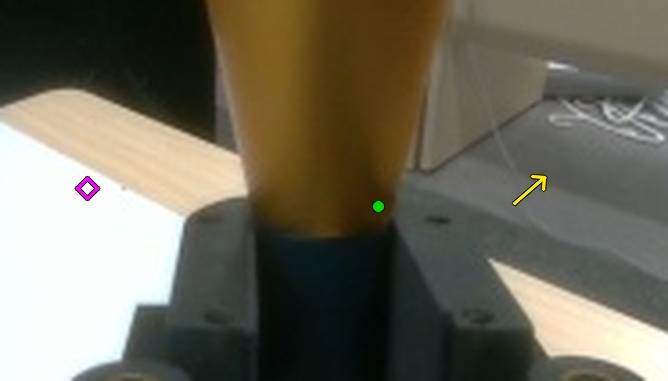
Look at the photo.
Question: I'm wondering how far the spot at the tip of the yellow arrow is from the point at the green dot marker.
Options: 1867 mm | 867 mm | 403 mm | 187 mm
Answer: 1867 mm

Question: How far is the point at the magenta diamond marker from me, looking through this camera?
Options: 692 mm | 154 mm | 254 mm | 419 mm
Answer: 419 mm

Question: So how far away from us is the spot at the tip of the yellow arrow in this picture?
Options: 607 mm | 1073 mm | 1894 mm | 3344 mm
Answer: 1894 mm

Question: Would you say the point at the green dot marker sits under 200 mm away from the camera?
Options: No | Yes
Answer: Yes

